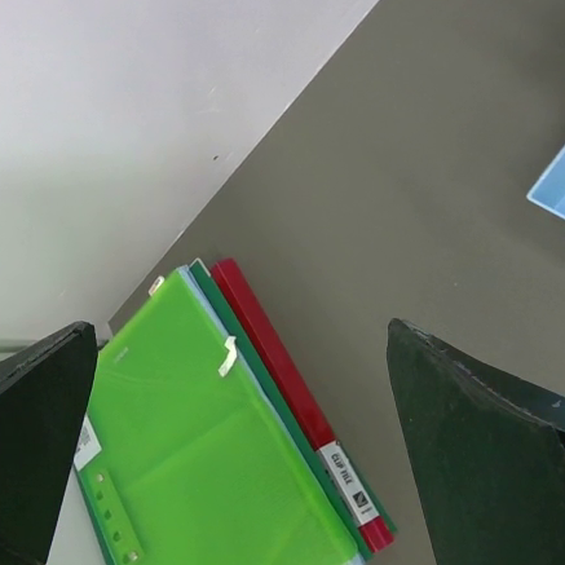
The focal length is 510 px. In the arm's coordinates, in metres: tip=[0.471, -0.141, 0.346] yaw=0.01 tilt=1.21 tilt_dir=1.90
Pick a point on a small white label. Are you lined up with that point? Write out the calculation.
Small white label: at (336, 462)
Going straight down, the gripper lands at: (508, 362)
Error right in the picture ≈ -0.149 m
Error up in the picture ≈ -0.086 m
Picture right, in the arm's axes = (cos(yaw), sin(yaw)) = (cos(0.01), sin(0.01)) = (1.000, 0.010)
Picture up, in the arm's axes = (-sin(yaw), cos(yaw)) = (-0.010, 1.000)
Move = error right * picture right + error up * picture up = -0.149 * (1.000, 0.010) + (-0.086) * (-0.010, 1.000) = (-0.148, -0.087) m
New position = tip + move = (0.471, -0.141) + (-0.148, -0.087) = (0.323, -0.228) m
Distance to move = sqrt((-0.148)^2 + (-0.087)^2) = 0.172 m
Lined up (within 0.02 m)? 0.172 >= 0.02, so no
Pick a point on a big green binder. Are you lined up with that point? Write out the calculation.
Big green binder: at (201, 488)
Going straight down, the gripper lands at: (508, 362)
Error right in the picture ≈ -0.263 m
Error up in the picture ≈ -0.113 m
Picture right, in the arm's axes = (cos(yaw), sin(yaw)) = (cos(0.01), sin(0.01)) = (1.000, 0.010)
Picture up, in the arm's axes = (-sin(yaw), cos(yaw)) = (-0.010, 1.000)
Move = error right * picture right + error up * picture up = -0.263 * (1.000, 0.010) + (-0.113) * (-0.010, 1.000) = (-0.262, -0.116) m
New position = tip + move = (0.471, -0.141) + (-0.262, -0.116) = (0.209, -0.257) m
Distance to move = sqrt((-0.262)^2 + (-0.116)^2) = 0.287 m
Lined up (within 0.02 m)? 0.287 >= 0.02, so no
